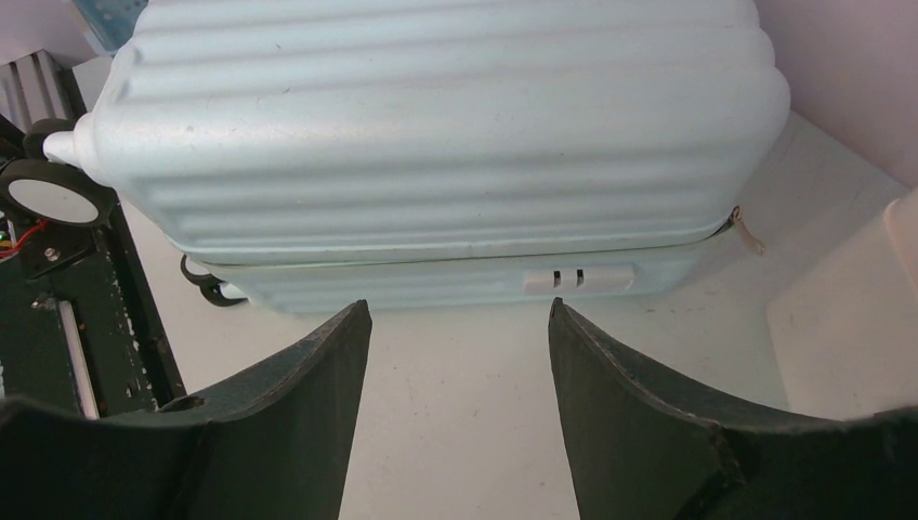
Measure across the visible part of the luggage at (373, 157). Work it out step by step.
Real size ~ 42.1 cm
Edges: (47, 157), (764, 157)
Size in pixels = 764 - 47 = 717 px
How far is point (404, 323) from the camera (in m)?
0.443
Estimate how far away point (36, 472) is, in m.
0.036
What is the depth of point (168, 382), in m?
0.436
